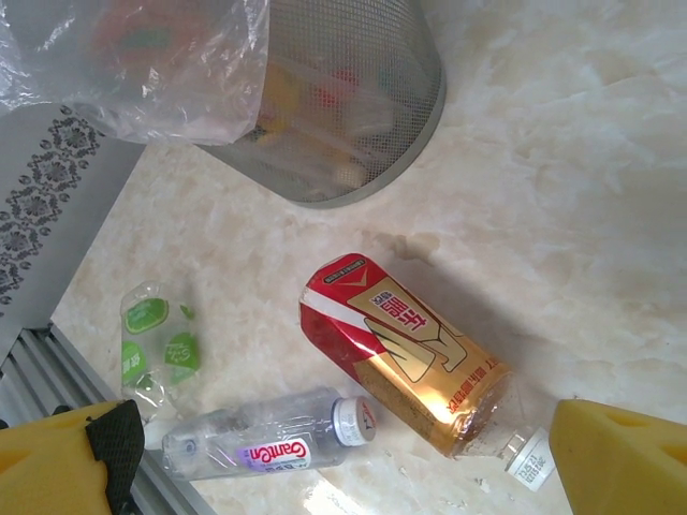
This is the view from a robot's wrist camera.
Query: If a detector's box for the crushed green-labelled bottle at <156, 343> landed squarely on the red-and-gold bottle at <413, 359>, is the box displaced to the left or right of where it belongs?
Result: Right.
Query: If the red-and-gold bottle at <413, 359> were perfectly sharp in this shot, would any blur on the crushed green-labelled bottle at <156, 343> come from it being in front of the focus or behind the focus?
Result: Behind the focus.
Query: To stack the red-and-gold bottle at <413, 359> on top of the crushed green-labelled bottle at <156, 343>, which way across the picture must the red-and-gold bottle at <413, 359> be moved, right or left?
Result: Left.
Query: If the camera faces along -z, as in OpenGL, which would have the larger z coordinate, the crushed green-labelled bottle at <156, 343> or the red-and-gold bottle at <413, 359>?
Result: The red-and-gold bottle.
